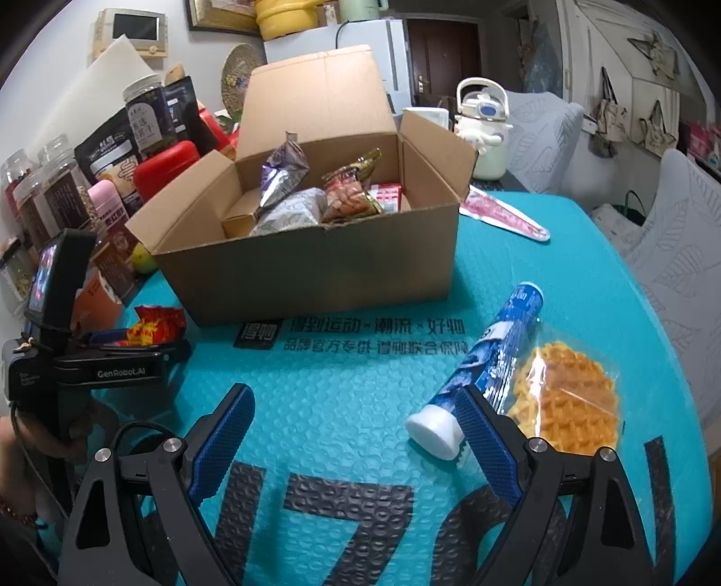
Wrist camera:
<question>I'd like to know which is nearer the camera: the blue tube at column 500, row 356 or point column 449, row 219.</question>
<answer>The blue tube at column 500, row 356, I think.</answer>
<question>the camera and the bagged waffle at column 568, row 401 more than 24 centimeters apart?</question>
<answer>no</answer>
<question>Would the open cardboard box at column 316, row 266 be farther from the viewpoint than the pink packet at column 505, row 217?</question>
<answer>no</answer>
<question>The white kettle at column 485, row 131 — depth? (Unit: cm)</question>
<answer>It's 35.0 centimeters away.</answer>
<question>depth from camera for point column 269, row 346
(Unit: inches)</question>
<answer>Roughly 8.2 inches from the viewpoint.</answer>
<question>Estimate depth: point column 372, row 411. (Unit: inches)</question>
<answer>Close to 6.3 inches.</answer>
